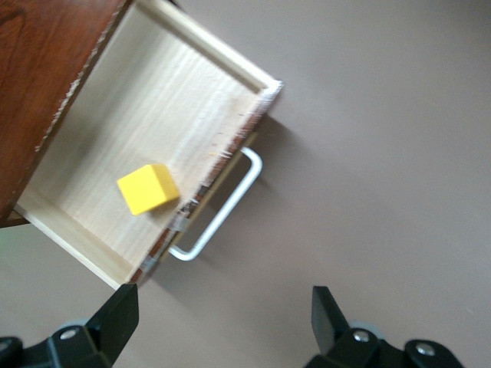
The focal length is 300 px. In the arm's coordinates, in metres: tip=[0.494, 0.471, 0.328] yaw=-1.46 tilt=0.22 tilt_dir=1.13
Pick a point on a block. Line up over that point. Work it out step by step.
Block: pixel (149, 188)
Going straight down, the gripper lands at: (277, 220)
Offset right in the picture ≈ -0.140 m
Offset up in the picture ≈ 0.057 m
Picture right, in the arm's axes = (cos(yaw), sin(yaw)) = (cos(-1.46), sin(-1.46)) = (0.111, -0.994)
Picture up, in the arm's axes = (-sin(yaw), cos(yaw)) = (0.994, 0.111)
Move = offset right × picture right + offset up × picture up = -0.140 × (0.111, -0.994) + 0.057 × (0.994, 0.111) = (0.041, 0.145) m
Target = tip + move = (0.494, 0.471) + (0.041, 0.145) = (0.535, 0.616) m
Distance to move = √(0.041² + 0.145²) = 0.151 m
Lined up already (within 0.02 m)? 0.151 ≥ 0.02, so no
